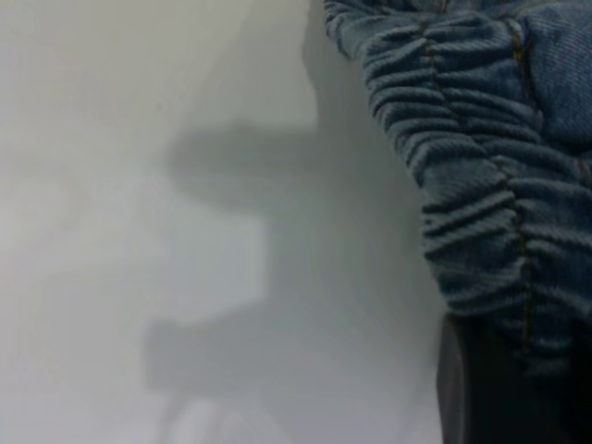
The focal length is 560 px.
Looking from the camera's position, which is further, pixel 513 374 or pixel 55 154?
pixel 55 154

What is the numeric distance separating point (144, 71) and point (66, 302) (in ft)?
0.296

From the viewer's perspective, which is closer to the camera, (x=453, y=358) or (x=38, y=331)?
(x=453, y=358)

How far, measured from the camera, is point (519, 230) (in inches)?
4.92

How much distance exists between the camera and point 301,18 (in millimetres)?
212

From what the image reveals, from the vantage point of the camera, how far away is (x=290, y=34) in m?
0.212

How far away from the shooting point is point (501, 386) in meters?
0.096

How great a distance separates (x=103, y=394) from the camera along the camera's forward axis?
0.212 metres

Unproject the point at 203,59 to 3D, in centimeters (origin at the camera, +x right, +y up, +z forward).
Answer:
(-3.7, 6.3, 21.1)

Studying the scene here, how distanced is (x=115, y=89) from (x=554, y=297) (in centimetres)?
16.5

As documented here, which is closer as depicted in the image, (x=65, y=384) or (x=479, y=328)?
(x=479, y=328)

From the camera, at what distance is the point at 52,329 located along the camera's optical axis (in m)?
0.210

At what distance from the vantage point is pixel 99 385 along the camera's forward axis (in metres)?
0.212

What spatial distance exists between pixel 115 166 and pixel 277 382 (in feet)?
0.330

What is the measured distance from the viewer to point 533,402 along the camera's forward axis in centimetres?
9.3

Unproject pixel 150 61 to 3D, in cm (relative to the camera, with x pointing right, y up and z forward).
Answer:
(-5.6, 6.2, 21.1)

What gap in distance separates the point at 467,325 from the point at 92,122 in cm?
15.6
